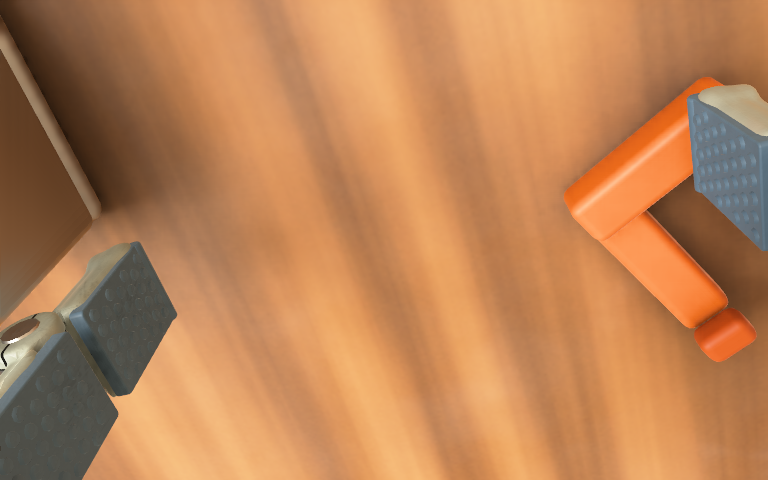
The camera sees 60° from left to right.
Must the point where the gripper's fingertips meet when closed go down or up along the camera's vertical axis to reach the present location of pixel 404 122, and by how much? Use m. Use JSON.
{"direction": "up", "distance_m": 0.026}

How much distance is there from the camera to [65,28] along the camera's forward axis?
7.01 inches

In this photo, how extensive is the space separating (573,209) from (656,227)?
25 mm

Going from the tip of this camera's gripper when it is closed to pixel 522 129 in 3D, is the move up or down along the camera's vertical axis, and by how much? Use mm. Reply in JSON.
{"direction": "up", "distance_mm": 24}

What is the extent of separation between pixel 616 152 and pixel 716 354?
0.066 m

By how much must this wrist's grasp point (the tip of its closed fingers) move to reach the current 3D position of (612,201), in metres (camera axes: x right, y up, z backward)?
(0.055, 0.004, -0.010)

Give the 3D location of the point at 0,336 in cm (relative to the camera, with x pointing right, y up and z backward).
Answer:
(-8.3, -2.1, -14.5)

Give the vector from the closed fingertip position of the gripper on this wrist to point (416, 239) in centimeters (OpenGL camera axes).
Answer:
(0.4, -0.6, -3.4)

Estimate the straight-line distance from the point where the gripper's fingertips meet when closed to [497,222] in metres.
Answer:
0.042

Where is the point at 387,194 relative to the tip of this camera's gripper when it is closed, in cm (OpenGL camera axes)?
(-0.5, 0.7, -2.8)

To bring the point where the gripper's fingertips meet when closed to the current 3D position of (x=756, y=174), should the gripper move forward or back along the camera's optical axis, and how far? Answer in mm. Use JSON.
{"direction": "back", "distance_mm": 42}

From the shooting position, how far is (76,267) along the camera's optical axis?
21.3 centimetres

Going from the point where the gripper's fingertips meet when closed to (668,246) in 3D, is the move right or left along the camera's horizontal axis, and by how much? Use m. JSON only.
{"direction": "right", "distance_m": 0.074}

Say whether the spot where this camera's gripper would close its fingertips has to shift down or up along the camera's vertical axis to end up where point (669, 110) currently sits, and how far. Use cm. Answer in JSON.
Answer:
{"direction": "up", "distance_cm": 2.8}

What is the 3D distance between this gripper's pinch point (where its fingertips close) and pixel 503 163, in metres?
0.039

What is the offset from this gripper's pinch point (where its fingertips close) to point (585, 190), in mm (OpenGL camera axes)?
(49, 7, -14)

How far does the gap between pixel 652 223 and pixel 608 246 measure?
1.3 cm

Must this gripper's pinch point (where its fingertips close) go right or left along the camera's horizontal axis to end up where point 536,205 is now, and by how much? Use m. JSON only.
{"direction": "right", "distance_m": 0.039}

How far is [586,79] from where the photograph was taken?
18.1cm

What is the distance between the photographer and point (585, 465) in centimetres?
24.6
